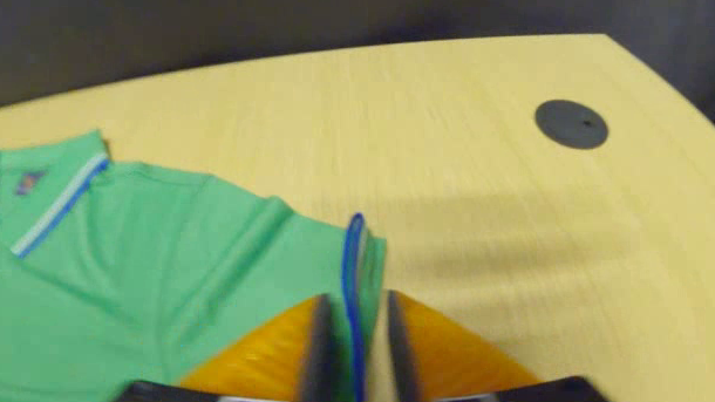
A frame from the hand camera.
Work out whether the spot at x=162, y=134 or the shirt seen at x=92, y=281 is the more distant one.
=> the spot at x=162, y=134
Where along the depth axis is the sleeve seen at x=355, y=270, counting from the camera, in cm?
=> about 16.5 cm
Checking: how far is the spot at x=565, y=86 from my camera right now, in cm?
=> about 24.8 cm
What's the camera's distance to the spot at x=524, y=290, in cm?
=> about 15.1 cm
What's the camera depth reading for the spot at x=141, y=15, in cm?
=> about 26.2 cm
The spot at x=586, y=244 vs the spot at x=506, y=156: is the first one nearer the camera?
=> yes
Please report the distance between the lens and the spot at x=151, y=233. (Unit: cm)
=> about 18.7 cm
